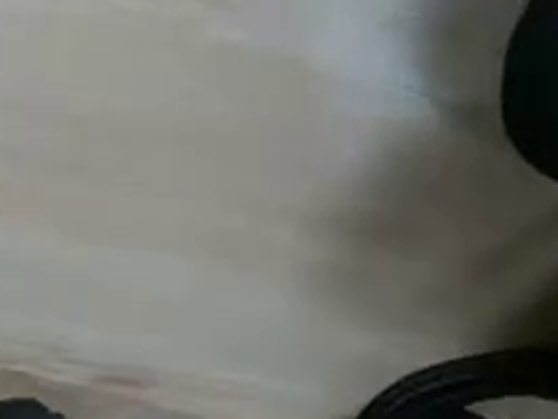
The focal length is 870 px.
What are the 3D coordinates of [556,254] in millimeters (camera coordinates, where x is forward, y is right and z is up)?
(98, 30, -5)

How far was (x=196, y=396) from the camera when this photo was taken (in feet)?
0.317

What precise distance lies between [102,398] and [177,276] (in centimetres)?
1.7

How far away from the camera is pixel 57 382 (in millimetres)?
94

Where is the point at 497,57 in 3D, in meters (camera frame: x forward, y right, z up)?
(0.092, 0.021, 0.015)

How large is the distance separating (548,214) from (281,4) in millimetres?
36

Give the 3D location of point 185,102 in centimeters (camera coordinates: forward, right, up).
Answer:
(8.8, -1.0, 1.1)

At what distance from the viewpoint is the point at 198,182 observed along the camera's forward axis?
90 mm

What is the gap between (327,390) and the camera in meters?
0.099

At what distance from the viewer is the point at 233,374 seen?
0.097 meters

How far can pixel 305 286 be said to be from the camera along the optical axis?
0.312ft

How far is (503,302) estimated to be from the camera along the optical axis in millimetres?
99

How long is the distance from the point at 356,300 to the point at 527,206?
0.020 metres

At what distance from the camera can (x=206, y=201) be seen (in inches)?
3.58

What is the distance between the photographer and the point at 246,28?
0.286 feet

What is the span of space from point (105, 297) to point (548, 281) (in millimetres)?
48

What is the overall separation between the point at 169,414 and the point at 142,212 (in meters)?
0.024
